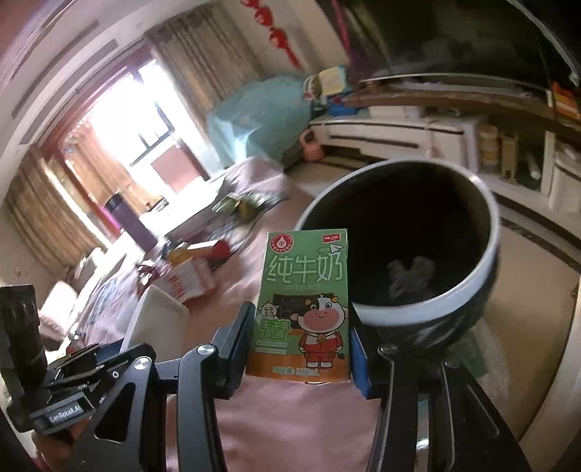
### Could you estimate how far the bin near (487, 261) is from the camera? Roughly is fine.
I'd say 107mm.

### How much larger is the depth of the foam block near (156, 320) than that of the green milk carton near (303, 305)? Roughly is fine.
By about 45mm.

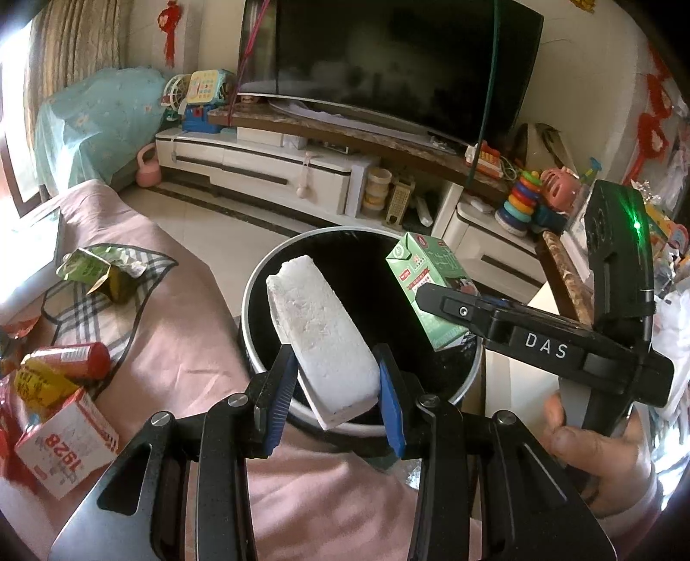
### Could you estimate how far the TV cabinet near (267, 168) is from the camera? Roughly is fine.
I'd say 1000mm.

### How much larger is the depth of the surface at (362, 158) than that of the surface at (514, 395)? Roughly is fine.
By about 387mm.

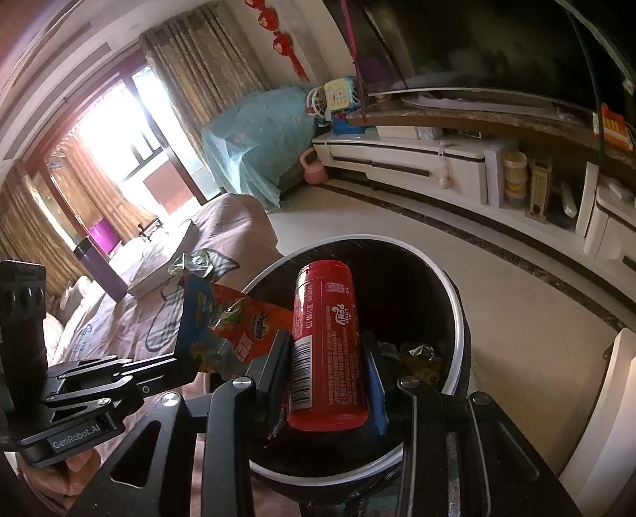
### Could you estimate how far the red can near (326, 342) is from the camera? Roughly is fine.
I'd say 104mm.

